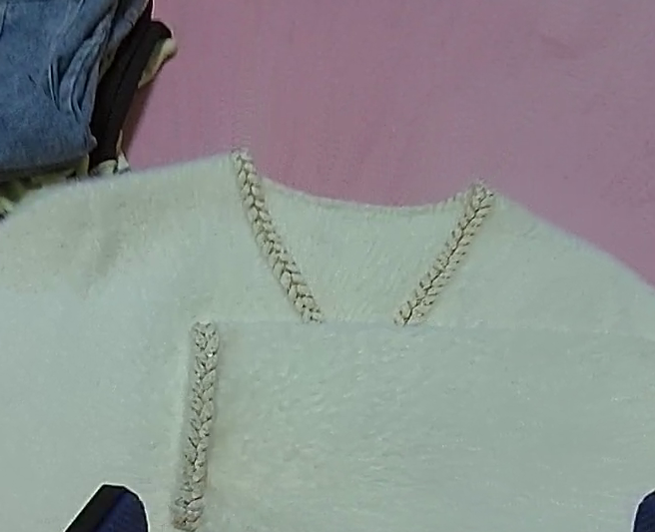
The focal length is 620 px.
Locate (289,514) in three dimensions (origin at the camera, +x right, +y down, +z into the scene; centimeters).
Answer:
(-2.3, 13.4, 31.2)

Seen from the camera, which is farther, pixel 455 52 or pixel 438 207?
pixel 455 52

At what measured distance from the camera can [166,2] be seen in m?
0.606

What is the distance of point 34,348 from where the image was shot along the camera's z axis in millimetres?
347

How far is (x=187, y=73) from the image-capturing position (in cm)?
53.7

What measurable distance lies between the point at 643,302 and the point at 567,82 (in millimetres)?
289

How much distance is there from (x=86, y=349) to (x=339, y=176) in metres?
0.237

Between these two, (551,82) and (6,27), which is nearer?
(6,27)

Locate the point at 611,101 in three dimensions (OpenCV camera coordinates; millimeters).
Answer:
(304, -186, 600)

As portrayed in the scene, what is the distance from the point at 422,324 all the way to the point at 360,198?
12.2 cm

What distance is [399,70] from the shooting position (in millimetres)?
575

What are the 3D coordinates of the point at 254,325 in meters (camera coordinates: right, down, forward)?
(-0.046, 0.037, 0.379)

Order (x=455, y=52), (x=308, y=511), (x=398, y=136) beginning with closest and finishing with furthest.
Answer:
(x=308, y=511)
(x=398, y=136)
(x=455, y=52)

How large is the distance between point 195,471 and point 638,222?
16.59 inches

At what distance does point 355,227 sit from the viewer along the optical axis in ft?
1.448

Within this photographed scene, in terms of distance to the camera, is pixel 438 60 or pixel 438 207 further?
pixel 438 60

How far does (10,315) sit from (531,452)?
0.341 m

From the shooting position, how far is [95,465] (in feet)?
1.023

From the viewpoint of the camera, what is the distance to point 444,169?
501 millimetres

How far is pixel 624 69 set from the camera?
64.4 centimetres

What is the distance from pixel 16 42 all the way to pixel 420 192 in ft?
1.171

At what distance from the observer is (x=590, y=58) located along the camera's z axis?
643mm

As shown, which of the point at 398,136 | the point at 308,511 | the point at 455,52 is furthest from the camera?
the point at 455,52
